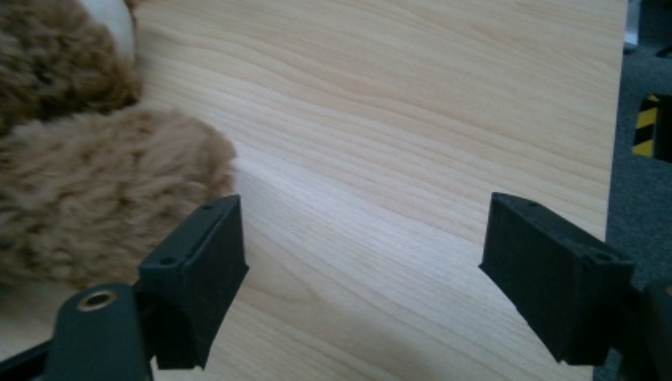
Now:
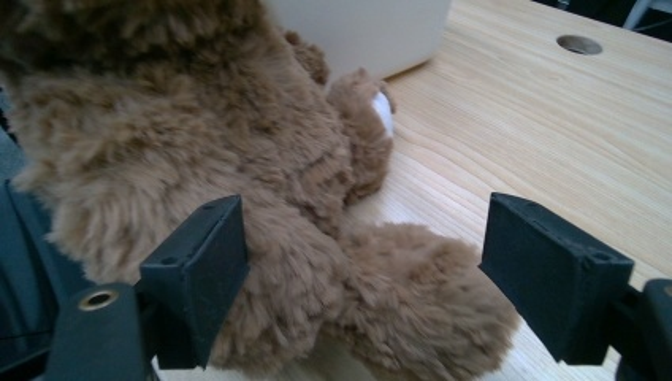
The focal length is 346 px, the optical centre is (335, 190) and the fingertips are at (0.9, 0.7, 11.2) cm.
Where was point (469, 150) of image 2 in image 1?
[254, 40]
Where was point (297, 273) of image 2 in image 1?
out of view
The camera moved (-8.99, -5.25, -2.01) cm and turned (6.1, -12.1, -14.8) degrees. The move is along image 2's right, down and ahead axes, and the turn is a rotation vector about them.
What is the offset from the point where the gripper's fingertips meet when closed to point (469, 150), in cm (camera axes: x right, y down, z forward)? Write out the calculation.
Match in image 1: (254, 40)
Lens distortion: small
Corrected for the turn = (254, 40) rotated by (-6.1, 12.1, 14.8) degrees = (363, 78)
Disparity in x = 363 − 469 = -106 px
Pixels from centre = 363 − 335 = 28 px
Depth = (focal length × move right − pixels from centre × move ahead) ÷ disparity = (346 × (-8.99) − 28 × (-2.01)) ÷ (-106) = (-3110.54 − (-56.28)) ÷ (-106) = -3054.26 ÷ (-106) = 28.8 cm
Right of the camera ≈ 11.3 cm
Down from the camera ≈ -3.4 cm
Offset = (right, down, depth) − fingertips = (11.3, -3.4, 28.8) − (0.9, 0.7, 11.2) = (10.4, -4.1, 17.6) cm
Would closing now pinch that exact spot? no
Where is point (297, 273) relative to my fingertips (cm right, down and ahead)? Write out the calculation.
Match in image 1: out of view, so can't triangulate
Depth ≈ 12.0 cm
Right of the camera = (x − centre x) × depth ÷ focal length = (297 − 335) × 12.0 ÷ 346 = -1.3 cm
Down from the camera = (y − centre y) × depth ÷ focal length = (273 − 190) × 12.0 ÷ 346 = 2.9 cm
Offset = (right, down, depth) − fingertips = (-1.3, 2.9, 12.0) − (0.9, 0.7, 11.2) = (-2.2, 2.2, 0.8) cm
Would closing now pinch that exact spot? no
